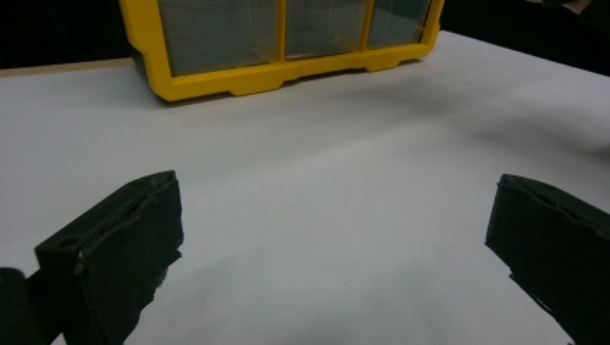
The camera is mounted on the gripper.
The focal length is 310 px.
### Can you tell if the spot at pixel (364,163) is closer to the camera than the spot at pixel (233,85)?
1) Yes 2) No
1) Yes

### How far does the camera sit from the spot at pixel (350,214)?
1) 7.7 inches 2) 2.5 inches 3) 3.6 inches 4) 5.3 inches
1) 7.7 inches

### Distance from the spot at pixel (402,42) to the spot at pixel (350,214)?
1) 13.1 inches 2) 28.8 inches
1) 13.1 inches

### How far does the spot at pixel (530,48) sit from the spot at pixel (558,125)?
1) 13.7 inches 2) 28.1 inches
1) 13.7 inches

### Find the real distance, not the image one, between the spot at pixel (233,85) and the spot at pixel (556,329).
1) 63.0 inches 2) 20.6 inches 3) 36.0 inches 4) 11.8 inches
4) 11.8 inches

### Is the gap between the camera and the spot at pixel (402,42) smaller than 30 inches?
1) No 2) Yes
2) Yes

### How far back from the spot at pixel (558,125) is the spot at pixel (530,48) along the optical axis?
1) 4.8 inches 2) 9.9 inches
2) 9.9 inches

